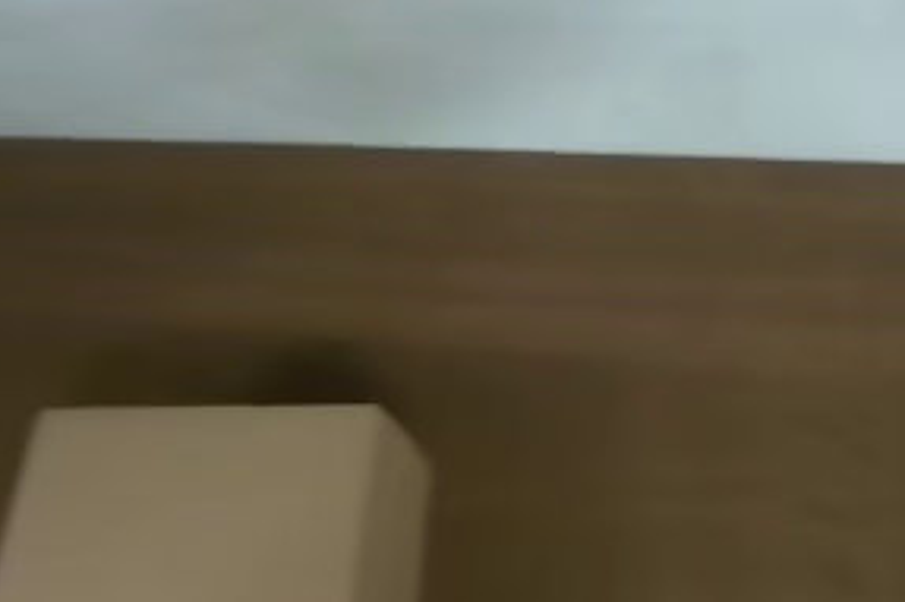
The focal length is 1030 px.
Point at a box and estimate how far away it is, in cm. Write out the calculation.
Position in the image: (209, 559)
Edges: (0, 544), (422, 555)
Size in the image = √((422 − 0)² + (555 − 544)²) = 422 px
True size ≈ 21.8 cm
Depth = focal length × true size / size in the image = 1030 × 21.8 / 422 = 53.2 cm
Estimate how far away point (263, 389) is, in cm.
66.5
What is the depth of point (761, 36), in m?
0.572
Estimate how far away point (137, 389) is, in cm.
68.3
